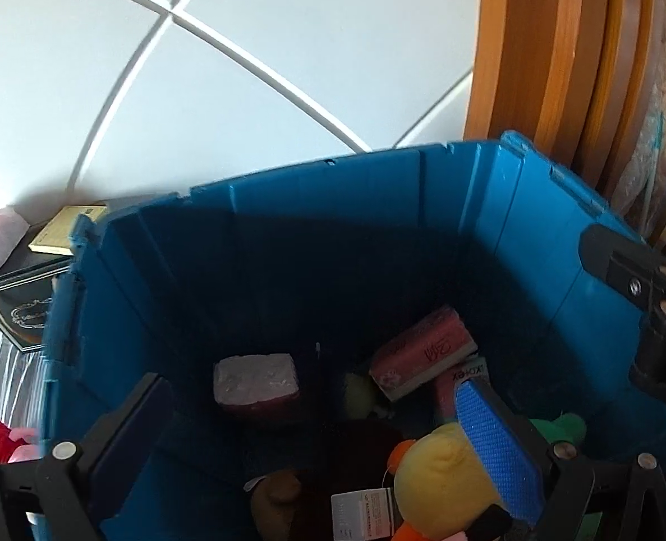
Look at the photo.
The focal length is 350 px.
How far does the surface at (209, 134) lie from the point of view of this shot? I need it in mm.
approx. 444 millimetres

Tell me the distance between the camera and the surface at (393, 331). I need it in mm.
approx. 411 millimetres

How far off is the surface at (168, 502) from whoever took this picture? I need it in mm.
approx. 157 millimetres

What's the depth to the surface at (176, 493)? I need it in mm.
approx. 171 millimetres

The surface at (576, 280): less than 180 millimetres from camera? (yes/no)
no

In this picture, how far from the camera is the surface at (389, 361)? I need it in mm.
approx. 360 millimetres

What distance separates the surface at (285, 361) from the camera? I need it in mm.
approx. 331 millimetres

